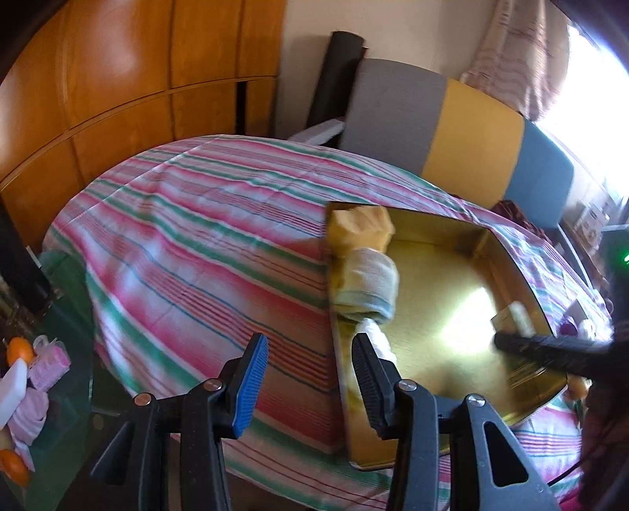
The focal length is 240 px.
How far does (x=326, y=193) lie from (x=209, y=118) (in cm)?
78.2

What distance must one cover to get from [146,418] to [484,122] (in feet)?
3.783

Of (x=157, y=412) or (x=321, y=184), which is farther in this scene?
(x=321, y=184)

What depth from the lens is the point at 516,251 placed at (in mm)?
369

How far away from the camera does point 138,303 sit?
213mm

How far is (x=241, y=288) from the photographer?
0.809 ft

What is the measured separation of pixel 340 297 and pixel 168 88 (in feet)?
2.873

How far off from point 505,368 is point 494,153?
0.925 metres

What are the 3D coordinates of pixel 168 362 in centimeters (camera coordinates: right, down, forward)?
(-12.7, 8.0, 18.0)

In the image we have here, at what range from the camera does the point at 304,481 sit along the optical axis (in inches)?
5.20

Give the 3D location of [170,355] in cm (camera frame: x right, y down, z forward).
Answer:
(-12.6, 7.5, 18.5)

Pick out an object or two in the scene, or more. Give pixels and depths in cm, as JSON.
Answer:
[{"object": "striped cloth", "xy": [197, 236], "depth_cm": 29.5}]

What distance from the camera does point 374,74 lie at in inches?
28.42

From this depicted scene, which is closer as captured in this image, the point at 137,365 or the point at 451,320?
the point at 137,365

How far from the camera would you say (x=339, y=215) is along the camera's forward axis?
0.821 ft

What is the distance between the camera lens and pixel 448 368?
0.203 meters

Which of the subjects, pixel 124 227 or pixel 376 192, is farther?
pixel 376 192

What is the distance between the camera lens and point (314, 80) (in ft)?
3.252
